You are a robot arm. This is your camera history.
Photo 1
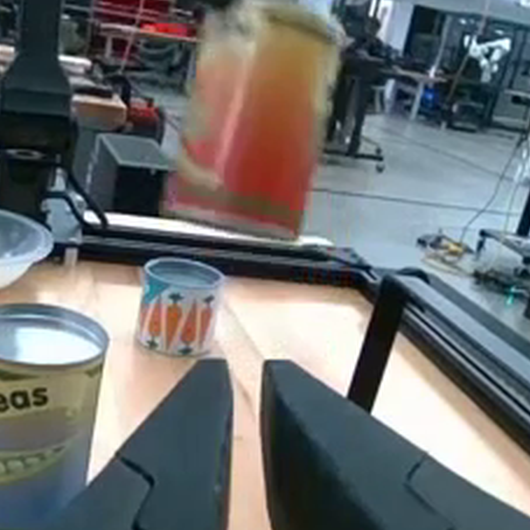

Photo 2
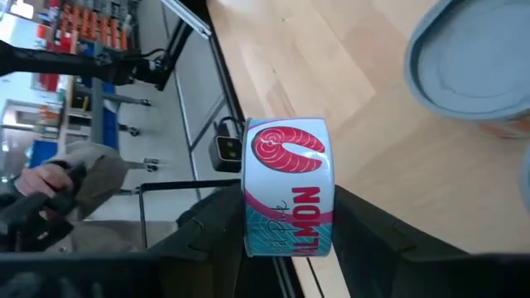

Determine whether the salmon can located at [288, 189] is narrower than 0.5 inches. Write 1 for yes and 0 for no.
0

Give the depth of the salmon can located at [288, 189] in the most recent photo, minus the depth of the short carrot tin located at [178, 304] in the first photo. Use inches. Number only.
-18.7

